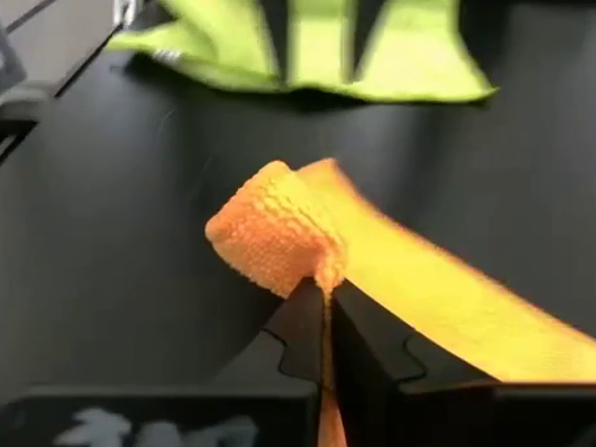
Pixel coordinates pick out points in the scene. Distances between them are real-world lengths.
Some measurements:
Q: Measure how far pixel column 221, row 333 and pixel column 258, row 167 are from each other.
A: 10.5cm
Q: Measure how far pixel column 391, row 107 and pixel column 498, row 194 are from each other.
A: 9.5cm
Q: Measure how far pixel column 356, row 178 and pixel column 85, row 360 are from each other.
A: 16.1cm
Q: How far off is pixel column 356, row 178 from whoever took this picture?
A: 24.0cm
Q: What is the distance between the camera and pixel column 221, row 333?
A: 17.3cm
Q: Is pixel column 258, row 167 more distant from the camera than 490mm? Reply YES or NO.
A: NO
